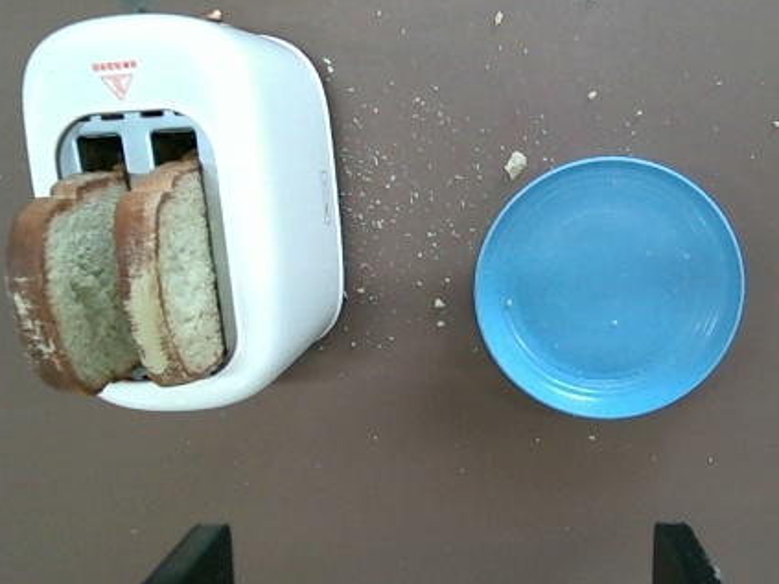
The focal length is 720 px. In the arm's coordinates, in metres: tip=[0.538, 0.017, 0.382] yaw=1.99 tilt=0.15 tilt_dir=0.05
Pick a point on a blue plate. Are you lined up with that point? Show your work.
Blue plate: at (610, 284)
Where the gripper would land: (503, 241)
Error right in the image ~ 0.080 m
Error up in the image ~ -0.037 m
Image right, in the arm's axes = (cos(yaw), sin(yaw)) = (cos(1.99), sin(1.99)) = (-0.407, 0.913)
Image up, in the arm's axes = (-sin(yaw), cos(yaw)) = (-0.913, -0.407)
Move = error right * image right + error up * image up = 0.080 * (-0.407, 0.913) + (-0.037) * (-0.913, -0.407) = (0.001, 0.088) m
Target = tip + move = (0.538, 0.017) + (0.001, 0.088) = (0.539, 0.105) m
Distance to move = sqrt(0.001**2 + 0.088**2) = 0.088 m
Lined up (within 0.02 m)? 0.088 >= 0.02, so no
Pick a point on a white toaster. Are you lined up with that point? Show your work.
White toaster: at (275, 188)
Where the gripper would land: (503, 241)
Error right in the image ~ -0.125 m
Error up in the image ~ 0.054 m
Image right, in the arm's axes = (cos(yaw), sin(yaw)) = (cos(1.99), sin(1.99)) = (-0.407, 0.913)
Image up, in the arm's axes = (-sin(yaw), cos(yaw)) = (-0.913, -0.407)
Move = error right * image right + error up * image up = -0.125 * (-0.407, 0.913) + 0.054 * (-0.913, -0.407) = (0.002, -0.136) m
Target = tip + move = (0.538, 0.017) + (0.002, -0.136) = (0.540, -0.119) m
Distance to move = sqrt(0.002**2 + (-0.136)**2) = 0.136 m
Lined up (within 0.02 m)? 0.136 >= 0.02, so no
